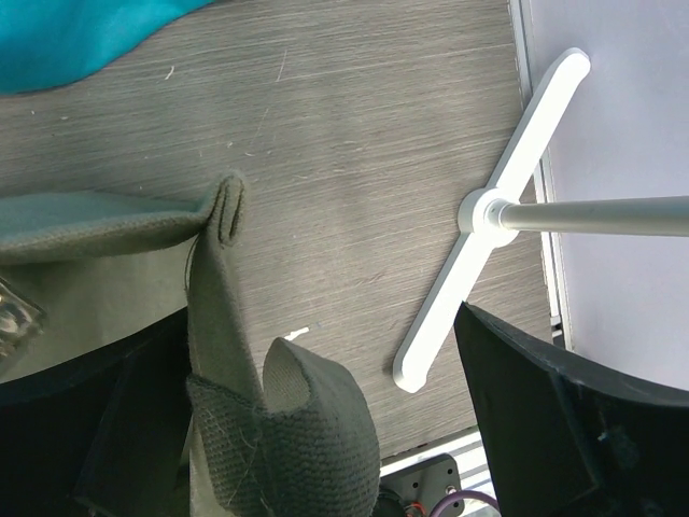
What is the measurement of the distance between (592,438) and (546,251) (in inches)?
17.19

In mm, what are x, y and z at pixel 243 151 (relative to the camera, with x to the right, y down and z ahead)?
(-82, -96, 363)

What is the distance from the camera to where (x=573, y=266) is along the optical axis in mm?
502

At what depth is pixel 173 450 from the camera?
0.12 meters

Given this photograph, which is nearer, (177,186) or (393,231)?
(177,186)

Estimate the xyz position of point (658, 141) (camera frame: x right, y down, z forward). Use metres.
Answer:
(0.284, -0.108, 0.372)

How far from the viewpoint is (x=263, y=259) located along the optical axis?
0.38m

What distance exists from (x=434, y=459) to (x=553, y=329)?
205 millimetres

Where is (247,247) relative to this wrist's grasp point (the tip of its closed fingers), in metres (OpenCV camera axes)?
(-0.078, -0.032, 0.223)

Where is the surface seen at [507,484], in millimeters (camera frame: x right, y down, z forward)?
(43, 57, 107)

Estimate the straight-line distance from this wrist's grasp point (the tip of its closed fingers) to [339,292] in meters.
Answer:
0.25

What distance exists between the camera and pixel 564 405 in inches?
3.13

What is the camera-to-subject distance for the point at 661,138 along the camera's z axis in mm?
368

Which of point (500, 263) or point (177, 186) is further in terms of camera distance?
point (500, 263)

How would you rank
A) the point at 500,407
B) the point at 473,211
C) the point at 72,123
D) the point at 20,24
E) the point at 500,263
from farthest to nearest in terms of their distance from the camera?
1. the point at 500,263
2. the point at 473,211
3. the point at 72,123
4. the point at 20,24
5. the point at 500,407

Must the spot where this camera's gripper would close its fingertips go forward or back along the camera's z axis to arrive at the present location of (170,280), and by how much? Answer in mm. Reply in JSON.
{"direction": "forward", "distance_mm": 206}

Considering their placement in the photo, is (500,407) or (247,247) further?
(247,247)

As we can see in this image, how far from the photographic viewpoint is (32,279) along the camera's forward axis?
32.4cm

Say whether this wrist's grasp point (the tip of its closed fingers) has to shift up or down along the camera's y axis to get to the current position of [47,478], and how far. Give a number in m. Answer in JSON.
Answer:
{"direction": "down", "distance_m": 0.018}

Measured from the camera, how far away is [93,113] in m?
0.33

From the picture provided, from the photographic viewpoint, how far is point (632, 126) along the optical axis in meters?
0.39

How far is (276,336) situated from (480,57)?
1.091ft

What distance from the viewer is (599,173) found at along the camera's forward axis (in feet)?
1.43

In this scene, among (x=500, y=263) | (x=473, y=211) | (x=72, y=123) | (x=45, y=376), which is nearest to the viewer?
(x=45, y=376)

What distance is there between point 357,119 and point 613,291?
0.33 meters

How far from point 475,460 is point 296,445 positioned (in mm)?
435

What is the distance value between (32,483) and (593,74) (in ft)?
1.67
